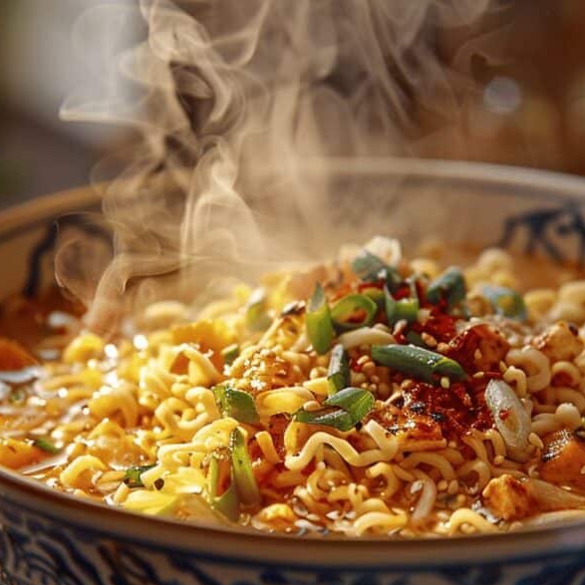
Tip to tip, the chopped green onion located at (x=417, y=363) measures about two centimetres.
